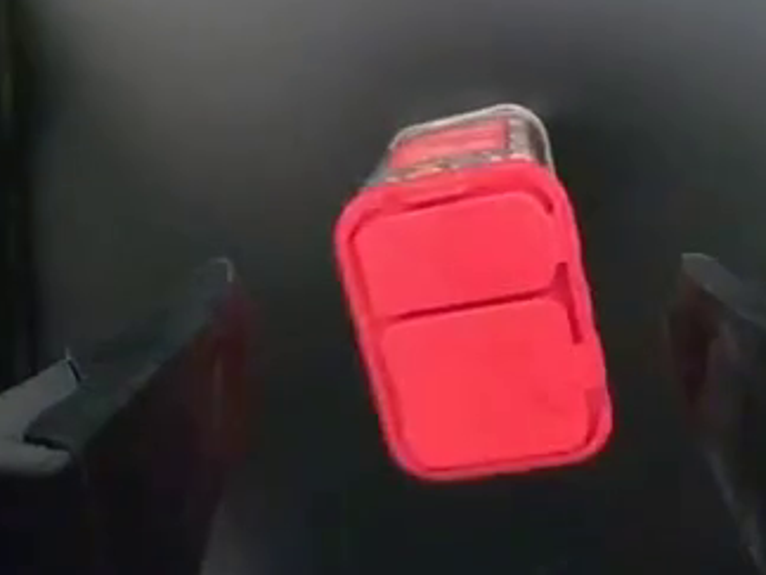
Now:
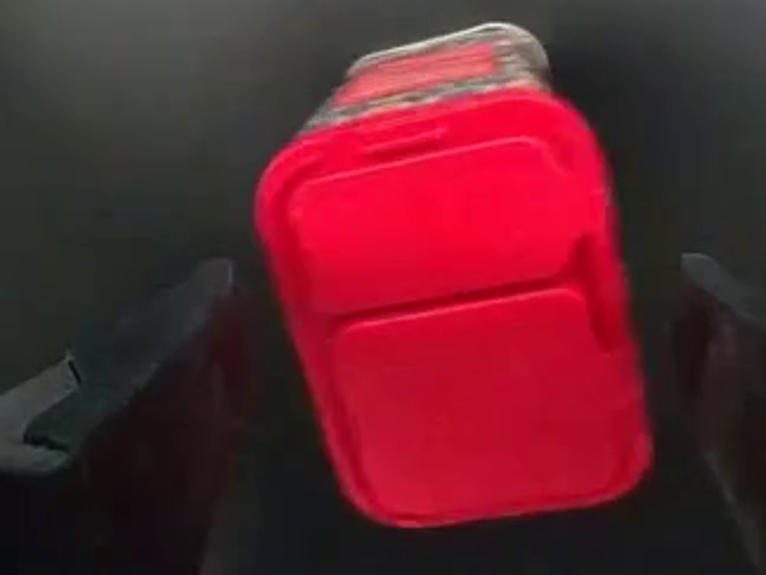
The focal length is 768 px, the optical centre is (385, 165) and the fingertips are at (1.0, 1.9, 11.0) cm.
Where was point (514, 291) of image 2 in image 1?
[512, 301]
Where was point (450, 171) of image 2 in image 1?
[468, 216]
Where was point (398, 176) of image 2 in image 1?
[432, 219]
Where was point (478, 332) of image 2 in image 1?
[487, 329]
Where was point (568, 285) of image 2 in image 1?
[551, 297]
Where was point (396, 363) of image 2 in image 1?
[430, 351]
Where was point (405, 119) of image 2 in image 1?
[438, 180]
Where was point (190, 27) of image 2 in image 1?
[271, 103]
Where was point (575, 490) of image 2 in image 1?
[560, 450]
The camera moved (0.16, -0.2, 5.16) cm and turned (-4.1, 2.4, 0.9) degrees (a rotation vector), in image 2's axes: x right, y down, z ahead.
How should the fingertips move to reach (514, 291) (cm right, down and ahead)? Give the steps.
In image 1: (512, 301)
Lens distortion: small
Without the rotation = (512, 301) rotated by (4.1, -2.4, -0.9) degrees = (480, 243)
Shift in y = 243 - 291 = -48 px
Pixels from centre = 243 - 165 = 78 px
Depth = (focal length × move down - pixels from centre × move ahead) / shift = (768 × (-0.2) - 78 × 5.16) / (-48) = (-153.6 - 402.48) / (-48) = -556.08 / (-48) = 11.6 cm
Right of the camera = (x - centre x) × depth / focal length = (514 - 385) × 11.6 / 768 = 1.9 cm
Down from the camera = (y - centre y) × depth / focal length = (291 - 165) × 11.6 / 768 = 1.9 cm
From the fingertips = (right, down, depth) - fingertips = (1.9, 1.9, 11.6) - (1.0, 1.9, 11.0) = (0.9, 0.0, 0.6) cm
Between the fingers? maybe
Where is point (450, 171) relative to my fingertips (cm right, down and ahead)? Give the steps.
In image 1: (468, 216)
Lens distortion: small
Without the rotation = (468, 216) rotated by (4.1, -2.4, -0.9) degrees = (436, 160)
Shift in x = 436 - 450 = -14 px
Pixels from centre = 436 - 385 = 51 px
Depth = (focal length × move right - pixels from centre × move ahead) / shift = (768 × 0.16 - 51 × 5.16) / (-14) = (122.88 - 263.16) / (-14) = -140.28 / (-14) = 10.0 cm
Right of the camera = (x - centre x) × depth / focal length = (450 - 385) × 10.0 / 768 = 0.8 cm
Down from the camera = (y - centre y) × depth / focal length = (171 - 165) × 10.0 / 768 = 0.1 cm
From the fingertips = (right, down, depth) - fingertips = (0.8, 0.1, 10.0) - (1.0, 1.9, 11.0) = (-0.2, -1.8, -1.0) cm
Between the fingers? no
